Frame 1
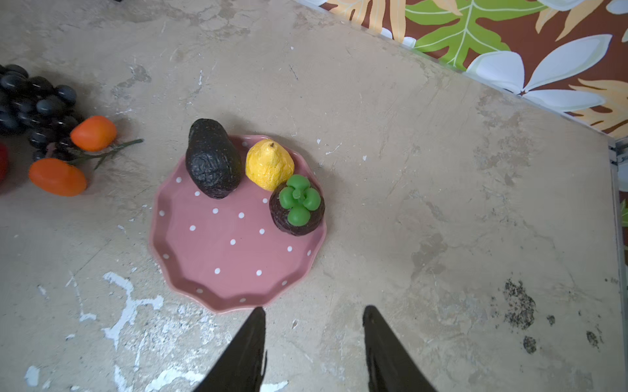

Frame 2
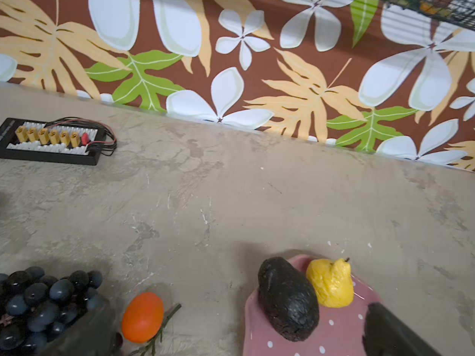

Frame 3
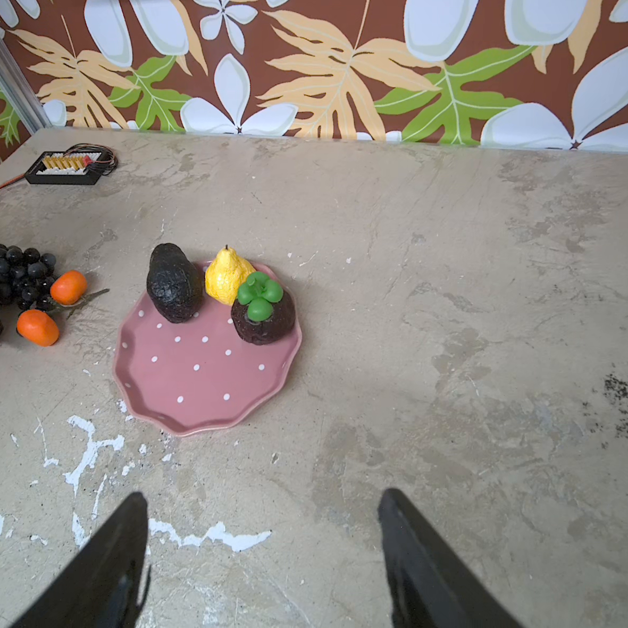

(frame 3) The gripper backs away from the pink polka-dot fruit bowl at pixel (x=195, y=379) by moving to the right.
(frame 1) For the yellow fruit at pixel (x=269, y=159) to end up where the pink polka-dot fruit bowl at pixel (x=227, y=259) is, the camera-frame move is 0.05 metres left, 0.10 metres down and 0.02 metres forward.
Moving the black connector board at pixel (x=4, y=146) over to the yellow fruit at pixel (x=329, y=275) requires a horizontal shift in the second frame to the right.
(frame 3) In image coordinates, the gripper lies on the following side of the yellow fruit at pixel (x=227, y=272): right.
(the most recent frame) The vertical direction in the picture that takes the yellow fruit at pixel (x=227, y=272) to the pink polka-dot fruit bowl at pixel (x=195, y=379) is down.
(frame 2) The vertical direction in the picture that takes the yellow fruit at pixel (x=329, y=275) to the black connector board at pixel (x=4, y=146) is up.
